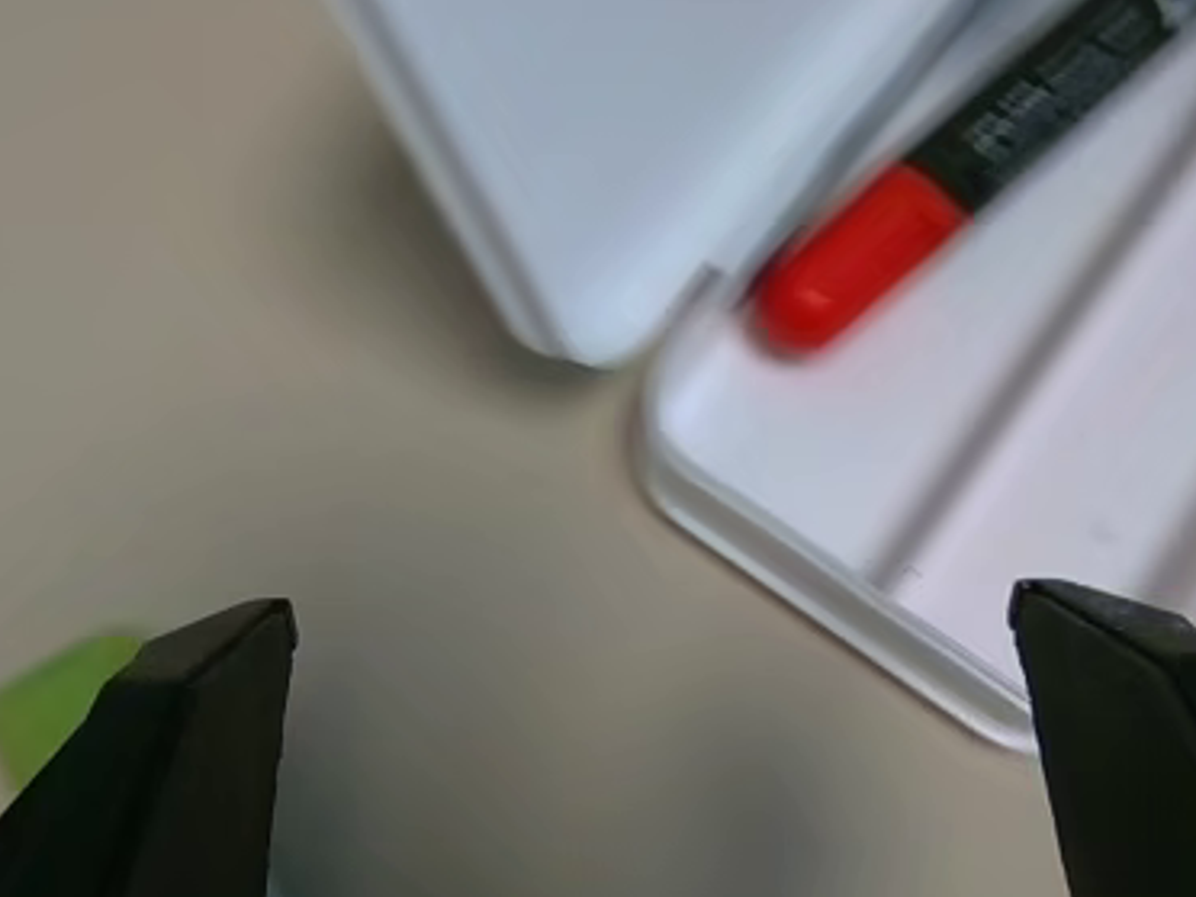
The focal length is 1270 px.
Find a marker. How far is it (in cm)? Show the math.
Position in the image: (860, 255)
Opposite edges: (997, 75), (1053, 142)
Apparent span = √((1053 − 997)² + (142 − 75)²) = 87 px
Physical span ≈ 1.4 cm
Depth = focal length × physical span / apparent span = 1270 × 1.4 / 87 = 20.4 cm
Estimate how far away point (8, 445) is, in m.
0.197
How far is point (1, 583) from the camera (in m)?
0.191
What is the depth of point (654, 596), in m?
0.194
